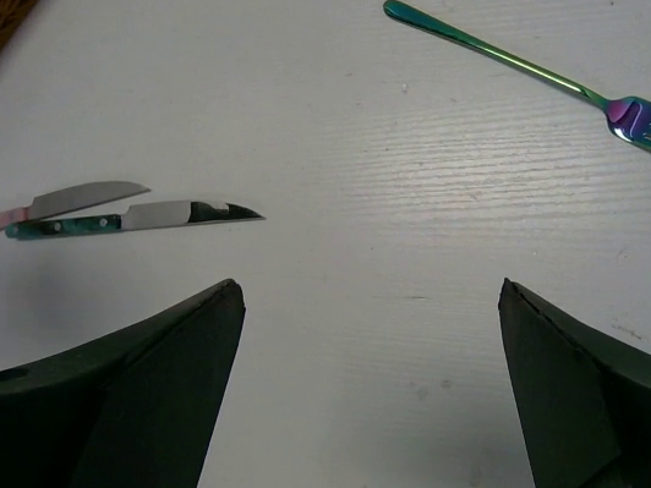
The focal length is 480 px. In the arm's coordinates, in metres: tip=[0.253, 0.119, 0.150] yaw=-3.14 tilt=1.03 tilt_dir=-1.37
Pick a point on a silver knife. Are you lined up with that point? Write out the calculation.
Silver knife: pixel (78, 197)
Where the gripper would land if lowered straight down: (453, 293)
Gap right in the picture ~ -0.291 m
Gap up in the picture ~ 0.070 m
Picture right, in the arm's axes = (cos(yaw), sin(yaw)) = (cos(-3.14), sin(-3.14)) = (-1.000, -0.002)
Picture up, in the arm's axes = (-sin(yaw), cos(yaw)) = (0.002, -1.000)
Move = gap right * picture right + gap up * picture up = -0.291 * (-1.000, -0.002) + 0.070 * (0.002, -1.000) = (0.291, -0.069) m
Goal = tip + move = (0.253, 0.119) + (0.291, -0.069) = (0.544, 0.050) m
Length of the move = sqrt(0.291**2 + (-0.069)**2) = 0.299 m
Lined up (within 0.02 m)? 0.299 >= 0.02, so no
